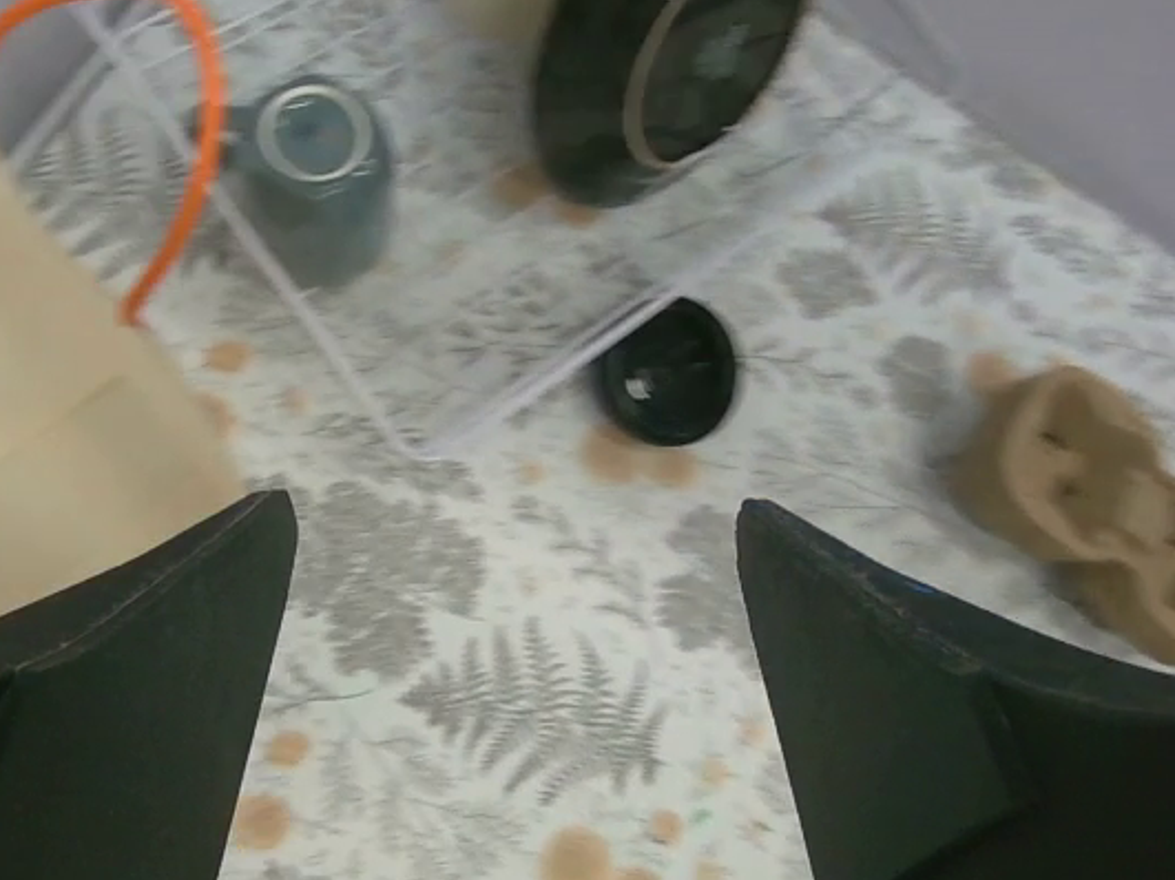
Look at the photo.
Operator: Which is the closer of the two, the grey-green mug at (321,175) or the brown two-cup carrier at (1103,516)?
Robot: the grey-green mug
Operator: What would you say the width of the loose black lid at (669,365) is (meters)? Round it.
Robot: 0.09 m
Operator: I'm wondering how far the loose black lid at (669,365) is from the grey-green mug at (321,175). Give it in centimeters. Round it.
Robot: 24 cm
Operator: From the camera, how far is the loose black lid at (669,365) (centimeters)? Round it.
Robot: 54 cm
